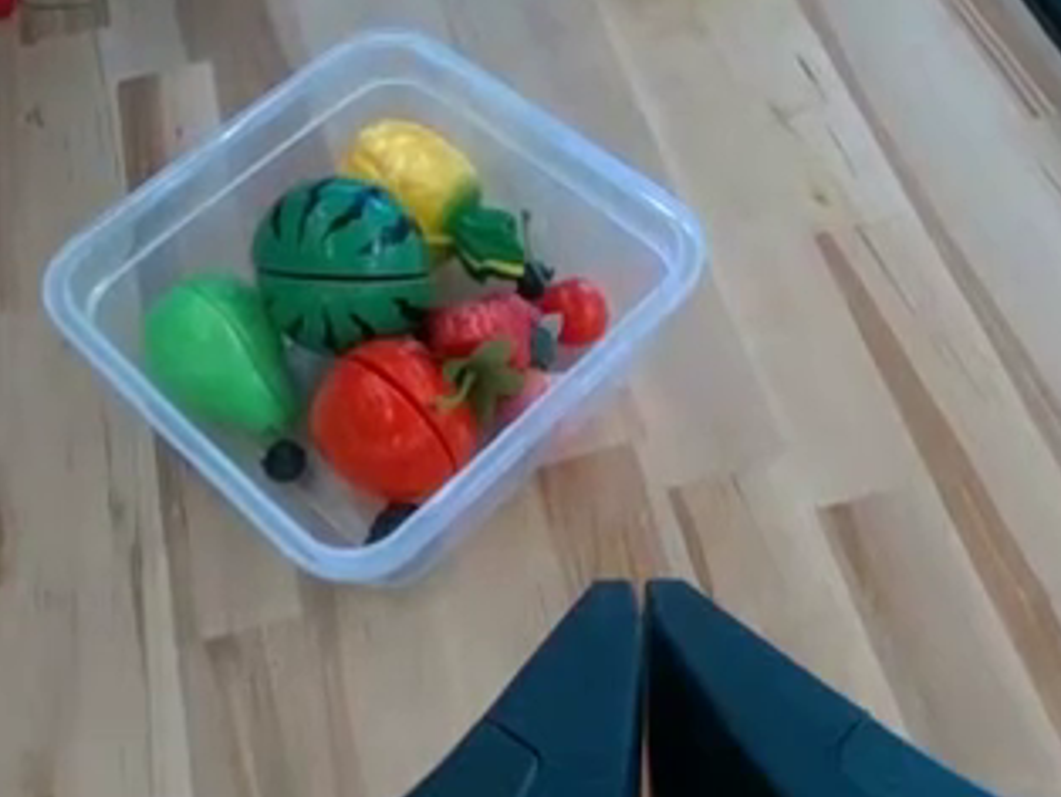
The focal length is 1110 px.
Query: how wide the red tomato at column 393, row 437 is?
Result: Roughly 5.2 cm.
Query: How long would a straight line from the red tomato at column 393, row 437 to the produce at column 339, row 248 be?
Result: Roughly 6.7 cm.
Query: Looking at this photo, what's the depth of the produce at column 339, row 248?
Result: Roughly 36.5 cm.
